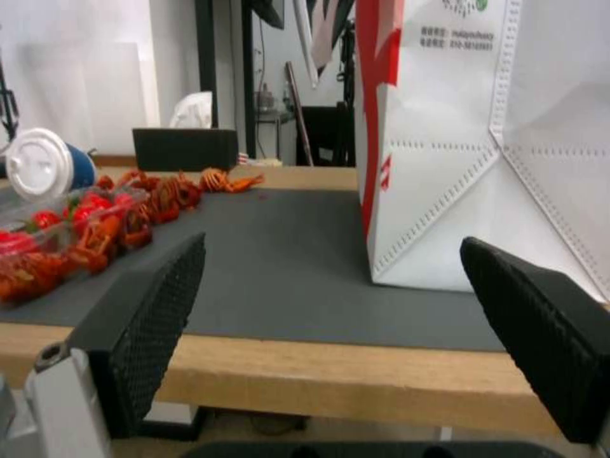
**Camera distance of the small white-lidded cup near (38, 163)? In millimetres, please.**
Approximately 484 mm.

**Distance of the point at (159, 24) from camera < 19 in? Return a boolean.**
false

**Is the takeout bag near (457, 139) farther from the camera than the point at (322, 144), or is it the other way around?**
The more distant is the point at (322, 144).

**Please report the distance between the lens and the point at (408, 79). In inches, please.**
Estimated at 9.5 in.

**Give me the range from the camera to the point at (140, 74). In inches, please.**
Its depth is about 30.9 in.

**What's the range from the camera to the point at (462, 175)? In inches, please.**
10.0 in, roughly.

